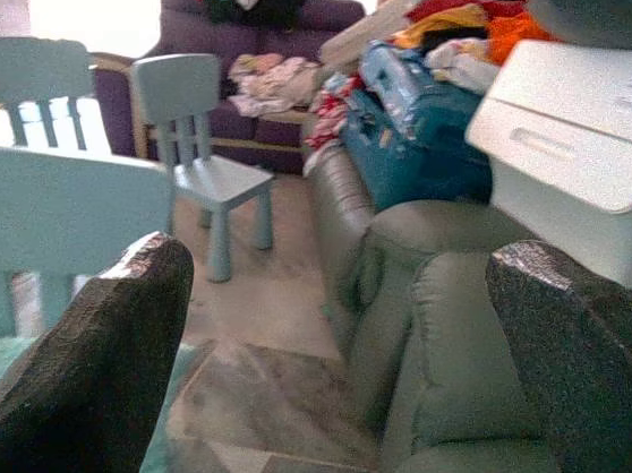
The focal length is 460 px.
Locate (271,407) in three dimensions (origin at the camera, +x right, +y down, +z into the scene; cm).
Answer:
(-9.8, 37.7, 100.8)

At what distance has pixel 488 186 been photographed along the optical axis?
838 mm

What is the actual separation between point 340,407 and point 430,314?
0.56 meters

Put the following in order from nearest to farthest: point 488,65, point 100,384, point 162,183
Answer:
point 100,384, point 162,183, point 488,65

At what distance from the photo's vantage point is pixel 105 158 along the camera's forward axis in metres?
0.57

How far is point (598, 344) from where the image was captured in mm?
68

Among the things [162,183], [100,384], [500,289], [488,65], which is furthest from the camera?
[488,65]

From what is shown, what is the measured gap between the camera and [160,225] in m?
0.60

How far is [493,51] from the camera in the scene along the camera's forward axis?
0.87m

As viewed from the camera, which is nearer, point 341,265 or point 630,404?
point 630,404

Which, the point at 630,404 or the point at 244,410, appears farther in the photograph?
the point at 244,410

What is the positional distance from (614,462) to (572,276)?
28 millimetres

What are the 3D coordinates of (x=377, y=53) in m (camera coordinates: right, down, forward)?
(0.149, -0.440, 1.091)

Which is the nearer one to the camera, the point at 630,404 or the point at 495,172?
the point at 630,404

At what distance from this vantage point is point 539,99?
639 millimetres

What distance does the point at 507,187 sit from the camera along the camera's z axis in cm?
75.6

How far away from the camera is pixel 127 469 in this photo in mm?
70

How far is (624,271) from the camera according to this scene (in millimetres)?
551

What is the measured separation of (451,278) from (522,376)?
1.650 ft

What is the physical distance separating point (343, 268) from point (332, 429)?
353mm

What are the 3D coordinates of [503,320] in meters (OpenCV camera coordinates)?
(0.040, 0.018, 0.098)

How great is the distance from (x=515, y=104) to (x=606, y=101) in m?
0.15
